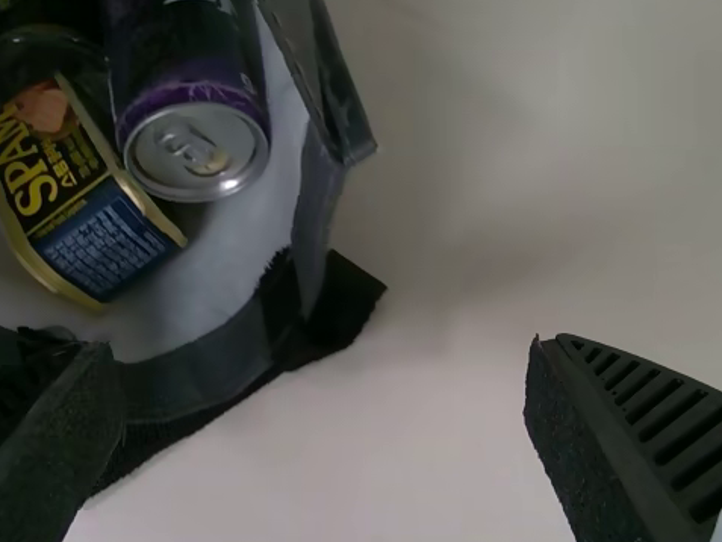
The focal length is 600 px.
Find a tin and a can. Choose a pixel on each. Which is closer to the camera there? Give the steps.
Tin: at (26, 5), depth ≈ 24.7 cm
Can: at (87, 232), depth ≈ 22.3 cm
Depths: 22.3 < 24.7
Answer: can
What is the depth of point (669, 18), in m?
0.217
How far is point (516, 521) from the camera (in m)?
0.194
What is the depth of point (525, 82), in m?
0.230
